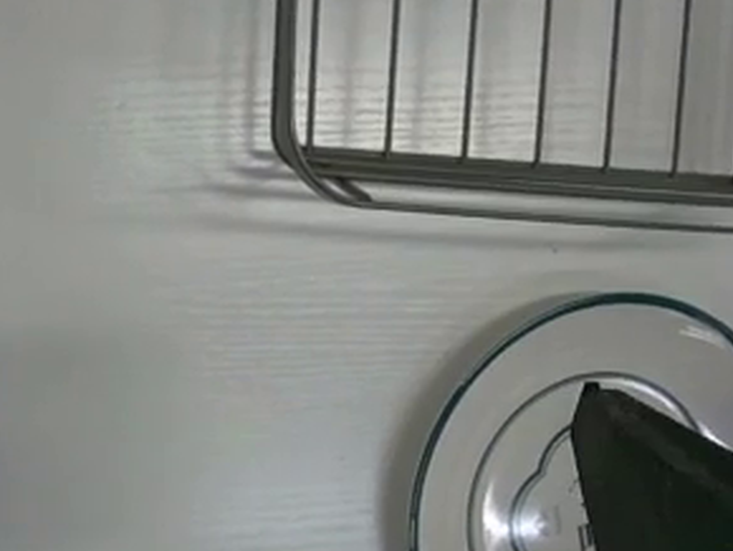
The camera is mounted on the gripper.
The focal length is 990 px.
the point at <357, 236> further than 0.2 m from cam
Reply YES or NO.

YES

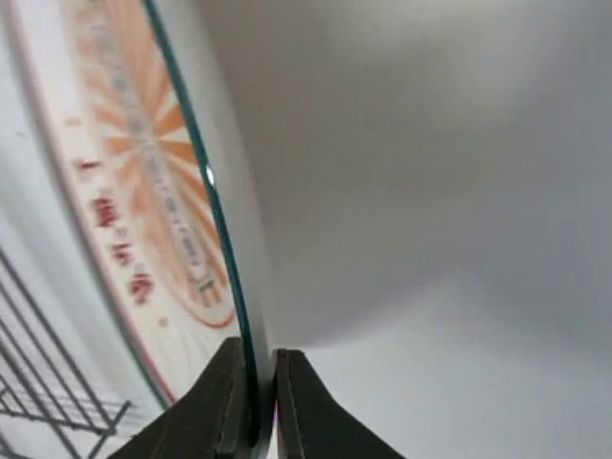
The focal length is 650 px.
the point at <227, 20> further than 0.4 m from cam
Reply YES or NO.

NO

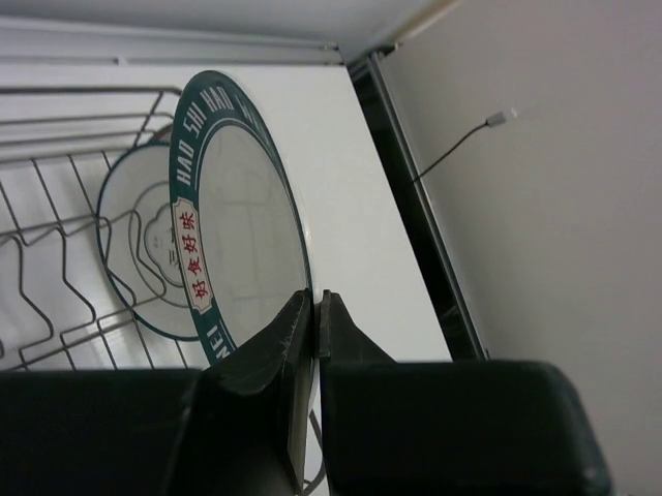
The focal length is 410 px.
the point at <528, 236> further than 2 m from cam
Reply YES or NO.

NO

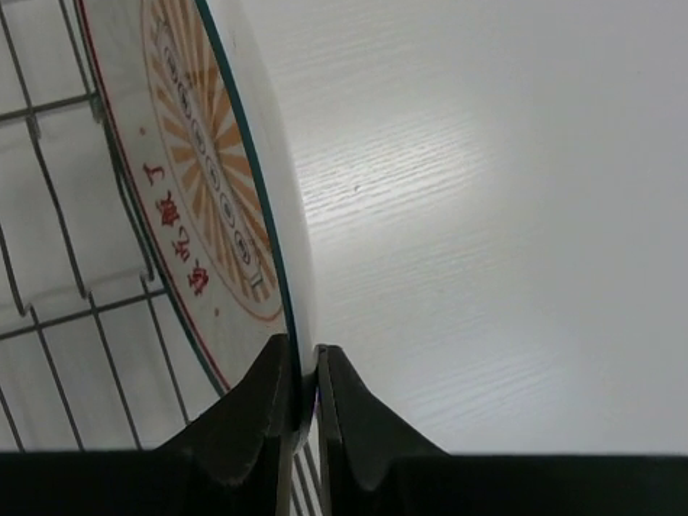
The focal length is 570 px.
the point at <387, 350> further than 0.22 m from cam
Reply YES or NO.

YES

